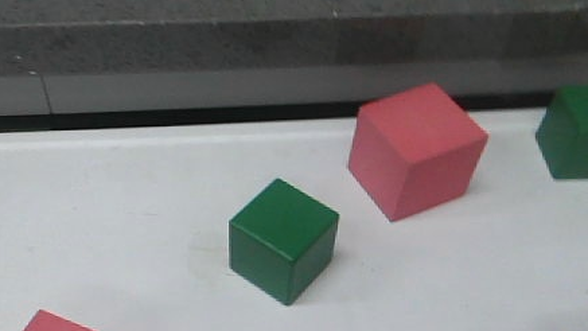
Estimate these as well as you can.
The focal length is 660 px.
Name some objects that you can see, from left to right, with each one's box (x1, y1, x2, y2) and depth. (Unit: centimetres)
1. green cube: [229, 179, 339, 305]; 38.7 cm
2. red cube: [348, 83, 487, 221]; 41.5 cm

